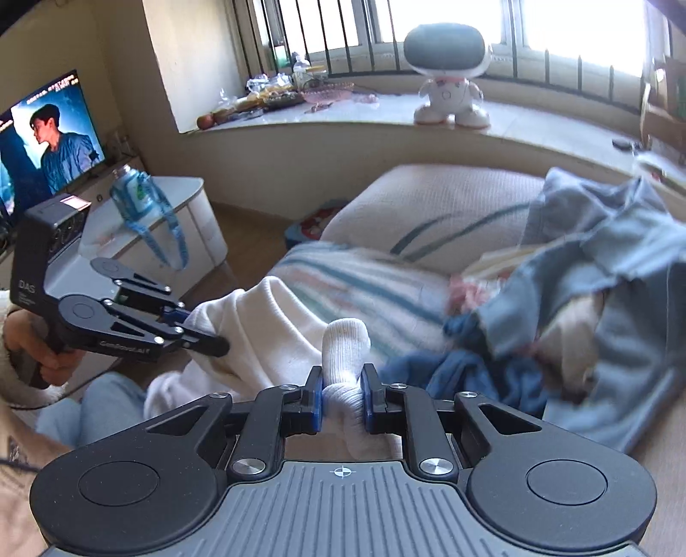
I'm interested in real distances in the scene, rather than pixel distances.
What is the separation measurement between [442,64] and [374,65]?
0.746 meters

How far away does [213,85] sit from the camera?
1.412 meters

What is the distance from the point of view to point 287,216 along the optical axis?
130.7 cm

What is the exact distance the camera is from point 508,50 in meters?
0.782

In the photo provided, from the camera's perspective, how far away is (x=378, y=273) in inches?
19.81

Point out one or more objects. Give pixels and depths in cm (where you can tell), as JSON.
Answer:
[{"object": "white garment", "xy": [266, 330], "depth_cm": 23.7}, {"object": "white cabinet", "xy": [197, 234], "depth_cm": 84.3}, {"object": "window ledge", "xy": [344, 115]}]

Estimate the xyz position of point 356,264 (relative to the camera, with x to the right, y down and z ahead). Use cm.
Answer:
(1.8, -5.4, 52.5)

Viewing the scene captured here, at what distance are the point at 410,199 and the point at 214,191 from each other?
1.344 meters

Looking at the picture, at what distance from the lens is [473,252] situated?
0.457m

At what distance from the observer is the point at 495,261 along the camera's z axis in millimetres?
412

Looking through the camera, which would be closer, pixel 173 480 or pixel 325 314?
pixel 173 480

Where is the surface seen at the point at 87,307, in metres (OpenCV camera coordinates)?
(-0.196, 0.008, 0.184)

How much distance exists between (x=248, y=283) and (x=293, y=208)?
0.353 meters

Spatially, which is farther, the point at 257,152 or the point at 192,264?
the point at 257,152

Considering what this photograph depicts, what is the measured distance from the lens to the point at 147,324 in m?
0.213

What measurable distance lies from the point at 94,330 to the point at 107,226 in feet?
2.920

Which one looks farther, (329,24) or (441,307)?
(329,24)

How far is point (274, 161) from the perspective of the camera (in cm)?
112.4
